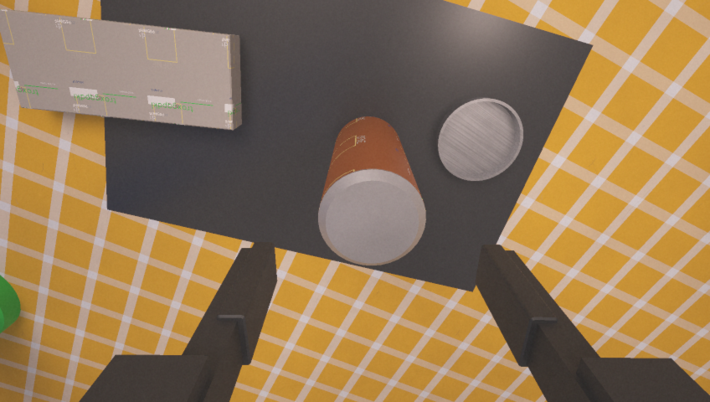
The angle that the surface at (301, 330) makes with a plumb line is 90 degrees.
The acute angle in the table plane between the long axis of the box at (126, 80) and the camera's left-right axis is 6 degrees.
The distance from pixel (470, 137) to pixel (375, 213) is 15.4 cm.
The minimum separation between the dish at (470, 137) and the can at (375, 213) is 2.8 cm.
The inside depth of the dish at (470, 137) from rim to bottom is 0.9 cm.
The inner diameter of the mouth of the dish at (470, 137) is 6.1 cm.
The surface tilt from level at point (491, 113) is 0 degrees.
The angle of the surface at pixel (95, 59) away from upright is 90 degrees.
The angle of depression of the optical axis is 66 degrees.
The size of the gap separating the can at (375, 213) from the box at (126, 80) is 7.6 cm.
